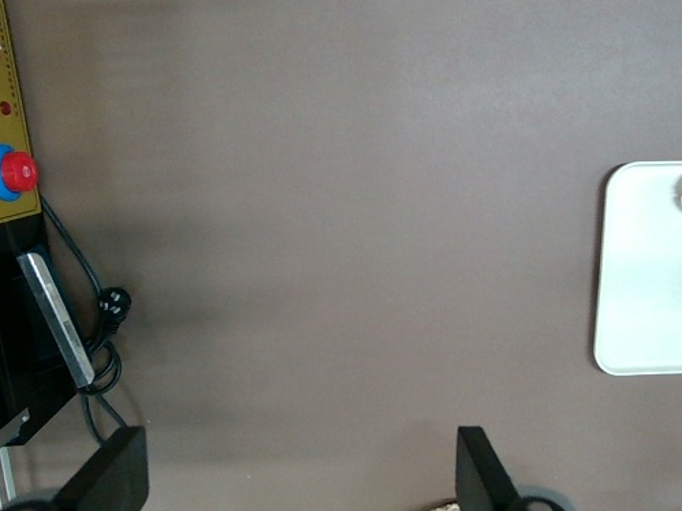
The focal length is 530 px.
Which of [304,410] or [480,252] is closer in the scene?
[480,252]

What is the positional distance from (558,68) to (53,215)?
0.58 metres

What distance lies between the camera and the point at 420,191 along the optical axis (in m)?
0.59

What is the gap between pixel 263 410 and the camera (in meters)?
0.66

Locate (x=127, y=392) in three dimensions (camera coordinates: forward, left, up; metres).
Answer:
(0.660, 0.261, -0.168)

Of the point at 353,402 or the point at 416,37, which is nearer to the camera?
the point at 416,37

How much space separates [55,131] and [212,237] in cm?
20.4

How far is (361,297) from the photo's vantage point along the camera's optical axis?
62.5 cm

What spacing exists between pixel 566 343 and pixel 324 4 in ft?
1.57

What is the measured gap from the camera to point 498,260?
2.001 feet

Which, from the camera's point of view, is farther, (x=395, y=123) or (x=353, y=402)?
(x=353, y=402)

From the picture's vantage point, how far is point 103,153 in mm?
592

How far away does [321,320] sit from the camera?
2.074 ft

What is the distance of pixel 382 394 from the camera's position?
25.75 inches

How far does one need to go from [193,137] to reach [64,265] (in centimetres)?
21.3

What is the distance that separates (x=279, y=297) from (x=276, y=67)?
25.8 cm

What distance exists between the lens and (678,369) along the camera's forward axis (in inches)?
25.01

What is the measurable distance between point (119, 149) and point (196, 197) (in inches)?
3.84

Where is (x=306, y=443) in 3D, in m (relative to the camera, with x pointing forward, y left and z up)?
(0.670, 0.042, -0.235)

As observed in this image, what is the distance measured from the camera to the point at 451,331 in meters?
0.63

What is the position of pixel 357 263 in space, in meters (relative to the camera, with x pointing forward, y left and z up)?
(0.615, -0.019, -0.008)
